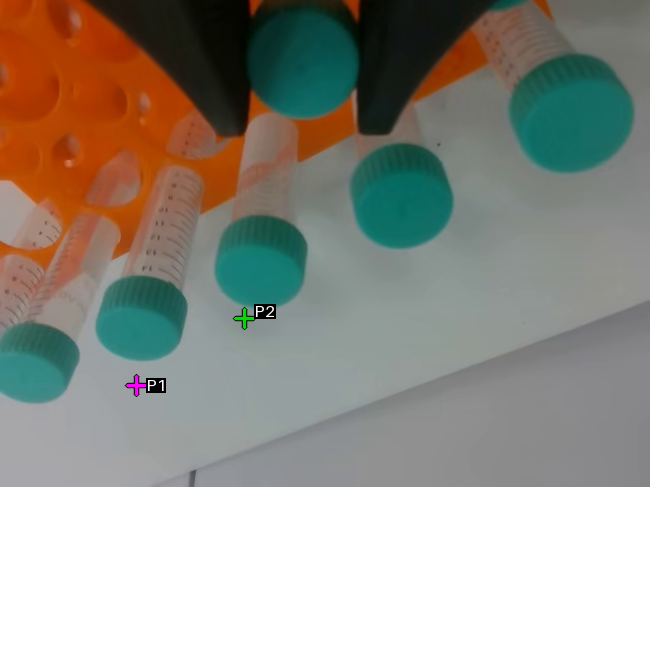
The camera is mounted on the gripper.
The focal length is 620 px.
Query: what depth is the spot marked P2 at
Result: 37 cm
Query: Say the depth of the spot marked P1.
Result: 42 cm
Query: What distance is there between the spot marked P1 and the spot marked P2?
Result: 10 cm
